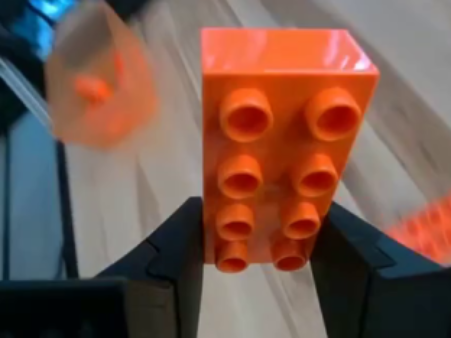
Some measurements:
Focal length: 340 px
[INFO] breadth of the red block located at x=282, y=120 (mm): 31
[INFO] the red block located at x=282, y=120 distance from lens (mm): 65
